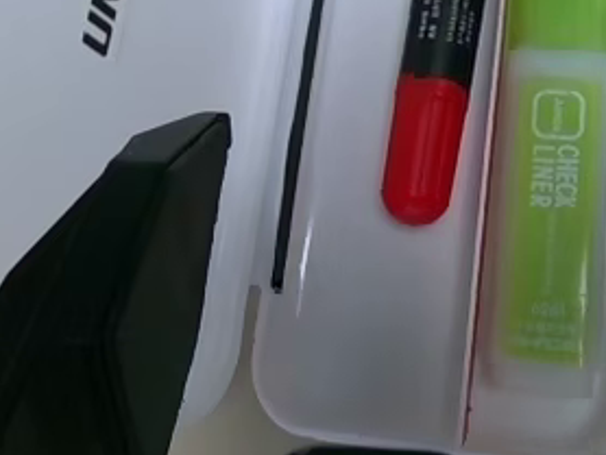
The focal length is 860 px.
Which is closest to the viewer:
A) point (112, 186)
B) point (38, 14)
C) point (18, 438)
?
point (18, 438)

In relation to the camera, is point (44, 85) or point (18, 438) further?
point (44, 85)

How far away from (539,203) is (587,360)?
0.036m

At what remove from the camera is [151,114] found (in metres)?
0.191

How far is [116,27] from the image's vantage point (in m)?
0.183

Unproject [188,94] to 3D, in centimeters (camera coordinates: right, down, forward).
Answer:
(-2.6, -3.0, 19.8)

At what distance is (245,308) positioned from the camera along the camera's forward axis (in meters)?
0.206

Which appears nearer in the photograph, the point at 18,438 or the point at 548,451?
the point at 18,438

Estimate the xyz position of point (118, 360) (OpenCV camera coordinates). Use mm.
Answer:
(-17, 12, 85)

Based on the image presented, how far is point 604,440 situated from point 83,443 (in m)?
0.134

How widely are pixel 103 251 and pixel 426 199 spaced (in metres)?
0.118

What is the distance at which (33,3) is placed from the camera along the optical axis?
6.67 inches

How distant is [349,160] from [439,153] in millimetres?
24

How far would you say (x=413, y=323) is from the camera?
7.93 inches

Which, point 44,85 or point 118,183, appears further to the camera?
point 44,85

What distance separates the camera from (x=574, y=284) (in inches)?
7.35

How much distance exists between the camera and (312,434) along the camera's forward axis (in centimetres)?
20.1

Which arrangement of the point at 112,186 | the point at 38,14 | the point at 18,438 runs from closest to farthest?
the point at 18,438
the point at 112,186
the point at 38,14

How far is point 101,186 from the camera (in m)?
0.100

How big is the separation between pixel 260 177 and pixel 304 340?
0.040m

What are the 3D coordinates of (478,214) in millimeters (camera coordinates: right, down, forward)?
(41, -3, 198)

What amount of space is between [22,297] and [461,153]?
0.447 ft

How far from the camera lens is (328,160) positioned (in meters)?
0.213
